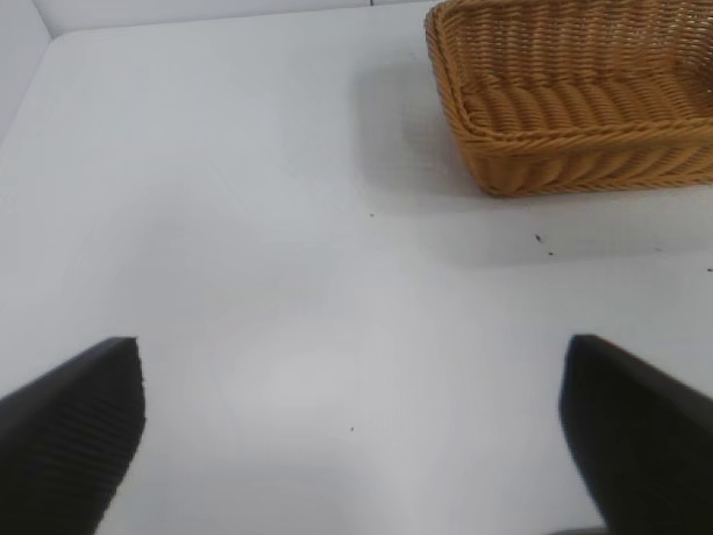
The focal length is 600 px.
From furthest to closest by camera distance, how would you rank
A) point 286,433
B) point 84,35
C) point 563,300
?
point 84,35 > point 563,300 > point 286,433

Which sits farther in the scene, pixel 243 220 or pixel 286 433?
pixel 243 220

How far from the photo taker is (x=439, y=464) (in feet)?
1.087

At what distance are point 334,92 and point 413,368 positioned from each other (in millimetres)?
274

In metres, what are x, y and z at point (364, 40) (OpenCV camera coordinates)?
(0.008, -0.218, 0.572)

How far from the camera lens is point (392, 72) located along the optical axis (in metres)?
0.540

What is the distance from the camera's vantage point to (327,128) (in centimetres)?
49.6

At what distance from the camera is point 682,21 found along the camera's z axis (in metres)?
0.485

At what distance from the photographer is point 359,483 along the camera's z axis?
0.325m

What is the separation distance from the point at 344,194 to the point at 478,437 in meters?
0.202

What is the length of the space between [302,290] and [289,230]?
5.3 cm

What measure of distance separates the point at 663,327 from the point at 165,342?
1.017 ft

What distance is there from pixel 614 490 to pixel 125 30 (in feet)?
2.056

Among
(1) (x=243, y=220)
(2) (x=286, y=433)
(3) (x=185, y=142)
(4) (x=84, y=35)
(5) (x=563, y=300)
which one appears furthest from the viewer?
(4) (x=84, y=35)

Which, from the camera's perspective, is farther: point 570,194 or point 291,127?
point 291,127

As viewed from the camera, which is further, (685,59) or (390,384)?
(685,59)

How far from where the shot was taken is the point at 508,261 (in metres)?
0.408

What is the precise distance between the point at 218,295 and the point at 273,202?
0.289 ft

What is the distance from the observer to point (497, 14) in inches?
18.48

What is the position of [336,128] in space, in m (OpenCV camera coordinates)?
(-0.016, -0.115, 0.496)

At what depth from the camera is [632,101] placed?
0.487 metres

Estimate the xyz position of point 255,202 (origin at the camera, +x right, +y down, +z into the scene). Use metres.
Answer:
(-0.075, -0.048, 0.448)

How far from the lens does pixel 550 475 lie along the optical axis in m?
0.329
